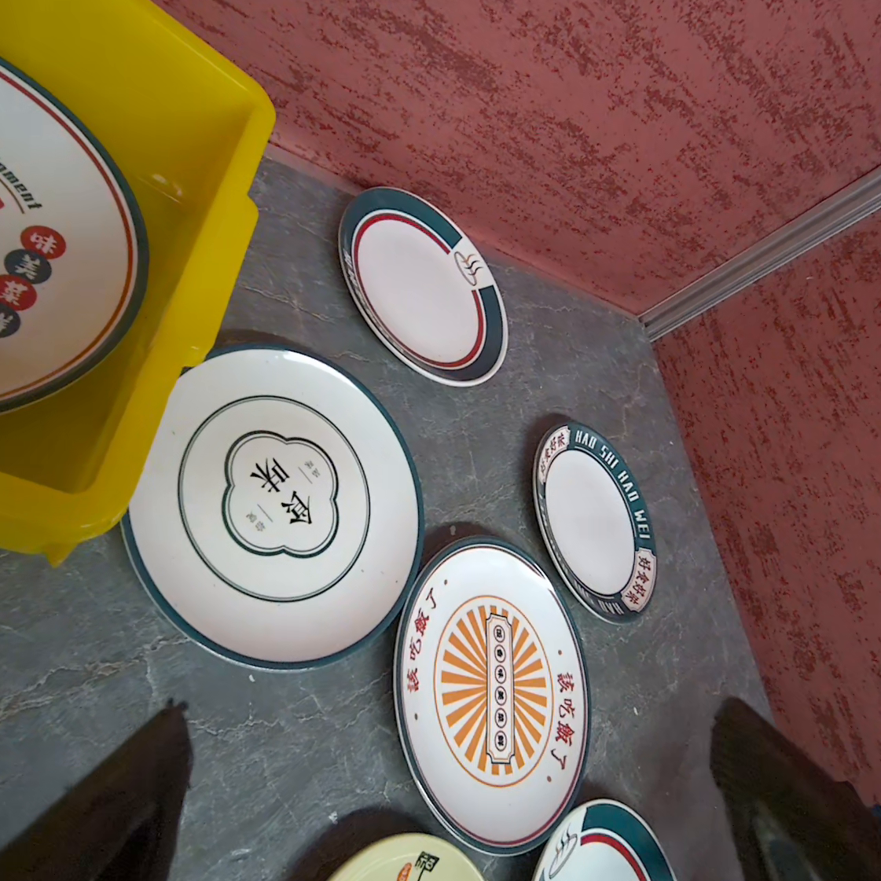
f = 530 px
Operator: Horizontal alignment with the teal-rimmed white plate at (271, 526) requires moving which way, left or right? Reply in plain English.
Robot: That's left.
Operator: For a straight-on approach to the yellow plastic bin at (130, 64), what lateral and vertical repositioning does the gripper need first? Reply in plain English.
Robot: 16.2 cm to the left and 12.3 cm up should do it.
